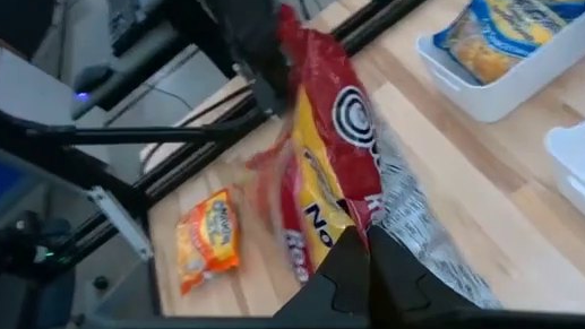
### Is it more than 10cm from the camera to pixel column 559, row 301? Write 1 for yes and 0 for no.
1

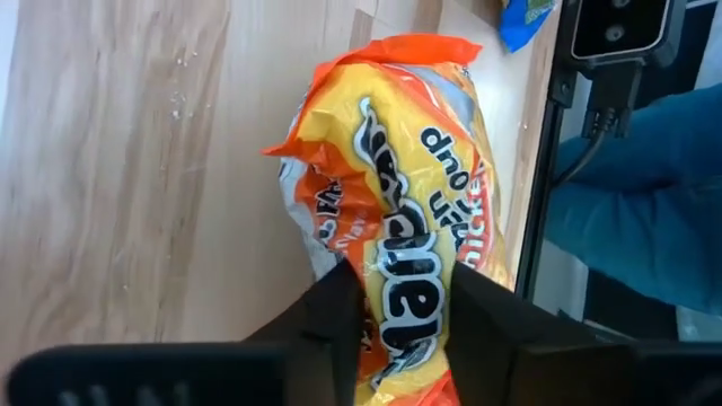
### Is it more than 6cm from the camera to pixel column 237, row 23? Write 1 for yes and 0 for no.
1

